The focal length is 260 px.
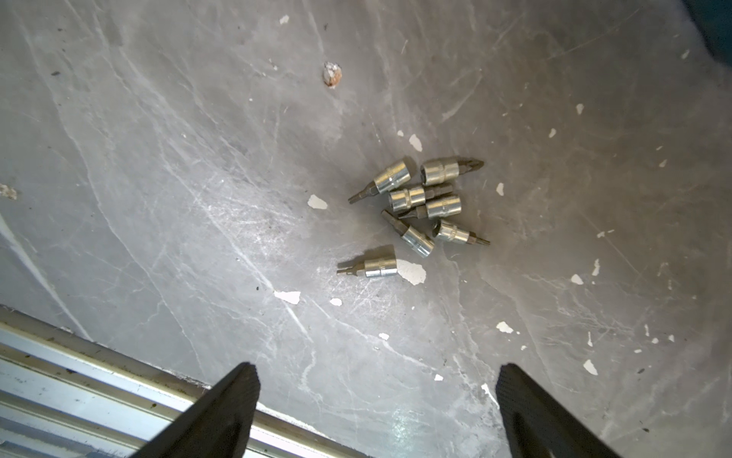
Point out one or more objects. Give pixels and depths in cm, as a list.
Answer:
- desktop (198, 158): 12.9 cm

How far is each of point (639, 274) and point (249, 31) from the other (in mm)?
265

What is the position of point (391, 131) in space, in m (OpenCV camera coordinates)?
(0.010, -0.047, 0.134)

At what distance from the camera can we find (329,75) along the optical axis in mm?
125

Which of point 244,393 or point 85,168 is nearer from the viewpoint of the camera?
point 244,393

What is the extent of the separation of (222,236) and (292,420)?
127mm

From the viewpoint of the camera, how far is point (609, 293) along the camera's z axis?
0.567 feet

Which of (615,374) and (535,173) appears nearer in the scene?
(535,173)

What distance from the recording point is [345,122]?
13.1 centimetres

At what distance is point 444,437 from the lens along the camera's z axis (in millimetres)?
193

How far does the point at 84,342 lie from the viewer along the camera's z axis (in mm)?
149

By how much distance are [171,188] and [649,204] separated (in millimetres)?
276

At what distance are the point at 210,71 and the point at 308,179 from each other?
63 mm

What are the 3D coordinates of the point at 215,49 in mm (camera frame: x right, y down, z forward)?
(-72, -77, 118)

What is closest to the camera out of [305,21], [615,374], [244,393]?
[244,393]

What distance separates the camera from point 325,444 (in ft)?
0.606

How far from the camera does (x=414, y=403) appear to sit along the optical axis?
0.182 m

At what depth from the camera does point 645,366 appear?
7.59 inches
